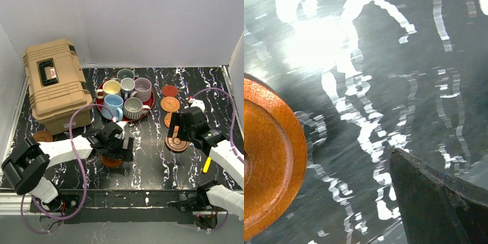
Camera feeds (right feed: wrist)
direct distance the spot at pixel column 315, row 137–the black marbled table at column 406, row 64 (inches):
3
depth of the black marbled table at column 406, row 64 (inches):
7
distance camera to the spot at pixel column 286, row 200 (inches):
6
the spot at pixel column 253, row 206 compared to the spot at pixel column 402, row 45, nearer:
spot at pixel column 253, row 206
camera range to the spot at pixel column 385, row 64 (inches):
7
